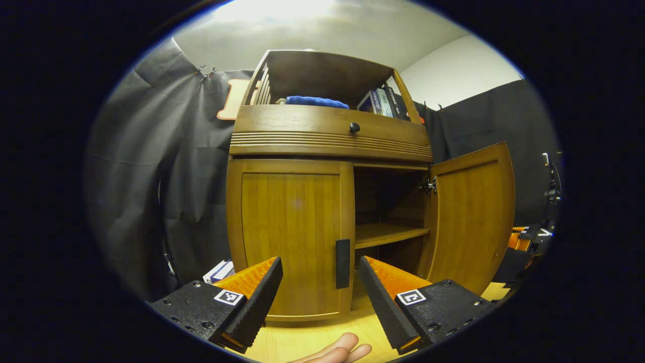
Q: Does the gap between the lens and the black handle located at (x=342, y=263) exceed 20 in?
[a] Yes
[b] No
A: b
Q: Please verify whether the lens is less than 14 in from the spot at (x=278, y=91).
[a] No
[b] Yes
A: a
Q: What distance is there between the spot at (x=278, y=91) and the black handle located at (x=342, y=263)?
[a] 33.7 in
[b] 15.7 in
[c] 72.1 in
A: a
